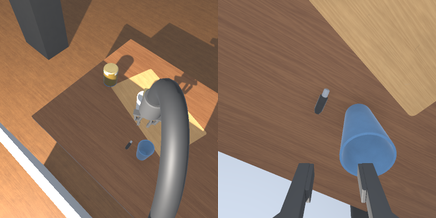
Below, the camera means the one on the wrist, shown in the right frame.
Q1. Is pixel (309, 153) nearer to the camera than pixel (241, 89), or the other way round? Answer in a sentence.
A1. Of pixel (241, 89) and pixel (309, 153), the one in front from the camera's view is pixel (241, 89).

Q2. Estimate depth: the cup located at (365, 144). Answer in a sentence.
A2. The camera sees the cup located at (365, 144) at a depth of 9.7 inches.

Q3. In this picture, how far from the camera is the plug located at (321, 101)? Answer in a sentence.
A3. Along the camera's viewing axis, the plug located at (321, 101) is 10.1 inches out.

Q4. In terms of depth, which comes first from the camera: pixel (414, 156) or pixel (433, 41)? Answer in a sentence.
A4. For pixel (414, 156) versus pixel (433, 41), closer to the camera is pixel (433, 41).

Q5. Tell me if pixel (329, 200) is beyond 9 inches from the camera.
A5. Yes.

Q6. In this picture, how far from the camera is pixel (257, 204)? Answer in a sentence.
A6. From the lens, pixel (257, 204) is about 16.1 inches away.

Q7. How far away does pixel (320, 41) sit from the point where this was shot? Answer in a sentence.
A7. From the viewpoint of this photo, pixel (320, 41) is 9.1 inches away.

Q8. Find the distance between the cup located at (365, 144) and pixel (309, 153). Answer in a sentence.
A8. The cup located at (365, 144) and pixel (309, 153) sit about 5.0 inches from each other.

